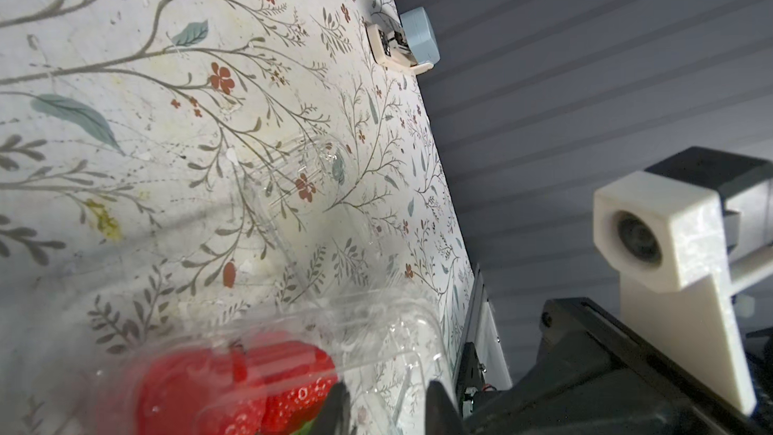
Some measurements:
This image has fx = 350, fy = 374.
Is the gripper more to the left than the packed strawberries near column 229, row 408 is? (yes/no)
no
